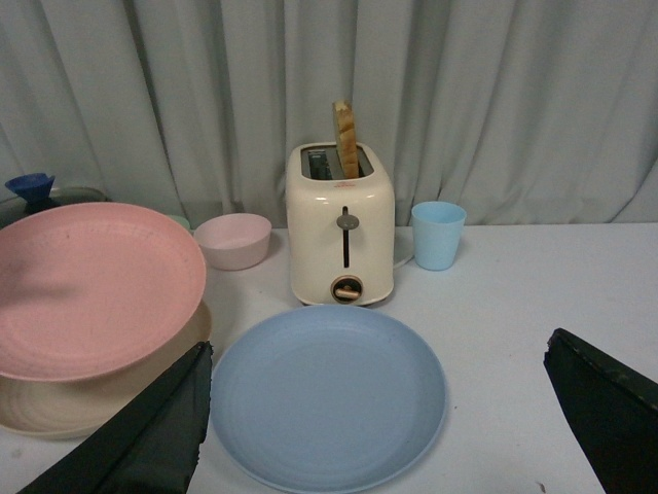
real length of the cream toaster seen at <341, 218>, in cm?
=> approximately 18.9 cm
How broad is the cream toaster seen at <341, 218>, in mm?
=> approximately 126 mm
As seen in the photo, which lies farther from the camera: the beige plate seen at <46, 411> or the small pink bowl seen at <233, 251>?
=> the small pink bowl
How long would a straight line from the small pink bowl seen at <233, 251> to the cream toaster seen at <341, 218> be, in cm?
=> approximately 21.3 cm
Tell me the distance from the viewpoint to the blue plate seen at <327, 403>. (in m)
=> approximately 0.397 m
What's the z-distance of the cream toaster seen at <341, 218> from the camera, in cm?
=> approximately 44.4 cm
